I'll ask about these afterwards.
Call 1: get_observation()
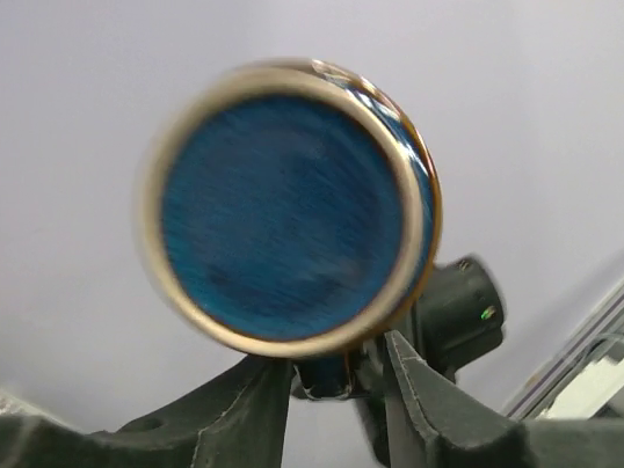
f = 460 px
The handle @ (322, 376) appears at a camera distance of 134 millimeters.
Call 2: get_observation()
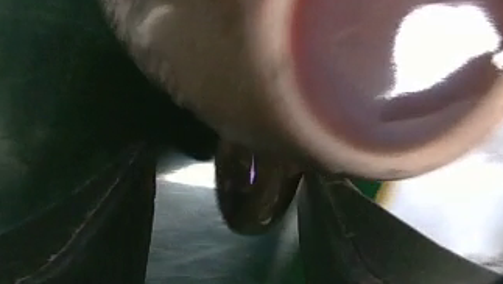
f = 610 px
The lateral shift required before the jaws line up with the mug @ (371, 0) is 23 millimeters to the right.
